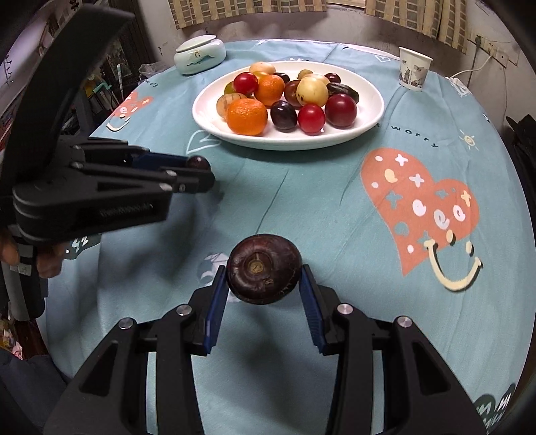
> Does the dark fruit located at [265, 263] fail to be farther from the camera than the dark cherry located at [196, 162]?
1: yes 2: no
1
> To make 'the dark fruit located at [265, 263] is ___ the camera than the dark cherry located at [196, 162]' false, which would you put in the blank, closer to or farther from?
1: farther from 2: closer to
1
